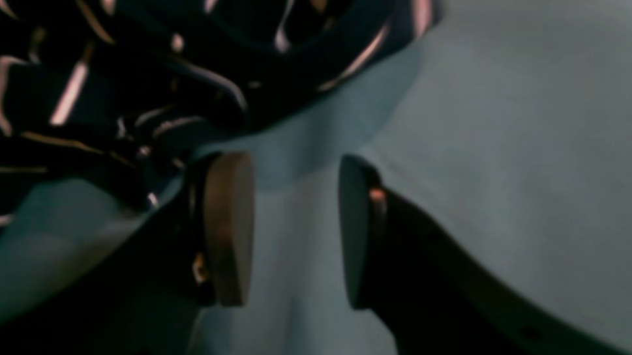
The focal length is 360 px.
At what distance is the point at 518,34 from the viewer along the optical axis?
0.214m

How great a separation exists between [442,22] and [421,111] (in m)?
0.060

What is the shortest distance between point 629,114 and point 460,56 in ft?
0.296

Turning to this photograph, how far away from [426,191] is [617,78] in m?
0.125

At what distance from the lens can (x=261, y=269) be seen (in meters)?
0.169

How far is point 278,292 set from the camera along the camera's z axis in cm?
16.6

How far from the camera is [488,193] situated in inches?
7.14

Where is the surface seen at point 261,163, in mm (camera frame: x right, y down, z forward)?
(-29, -7, 186)

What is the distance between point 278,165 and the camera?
0.186 m

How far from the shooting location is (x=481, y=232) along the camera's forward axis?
0.174 m

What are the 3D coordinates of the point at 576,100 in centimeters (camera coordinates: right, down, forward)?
(13.8, -4.0, 19.9)

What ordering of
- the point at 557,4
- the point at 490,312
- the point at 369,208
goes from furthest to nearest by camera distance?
the point at 557,4 > the point at 369,208 > the point at 490,312

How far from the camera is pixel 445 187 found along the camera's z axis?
0.182 m

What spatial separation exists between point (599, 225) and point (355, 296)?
14.9 centimetres

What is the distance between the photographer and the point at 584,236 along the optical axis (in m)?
0.174

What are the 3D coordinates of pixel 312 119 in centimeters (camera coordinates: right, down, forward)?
(-0.3, -3.1, 19.5)

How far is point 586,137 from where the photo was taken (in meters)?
0.192

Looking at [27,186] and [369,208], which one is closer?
[369,208]

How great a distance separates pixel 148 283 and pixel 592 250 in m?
0.192

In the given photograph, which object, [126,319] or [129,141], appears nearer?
[126,319]

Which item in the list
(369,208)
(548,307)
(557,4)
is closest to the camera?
(369,208)

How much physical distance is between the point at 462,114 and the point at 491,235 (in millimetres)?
65
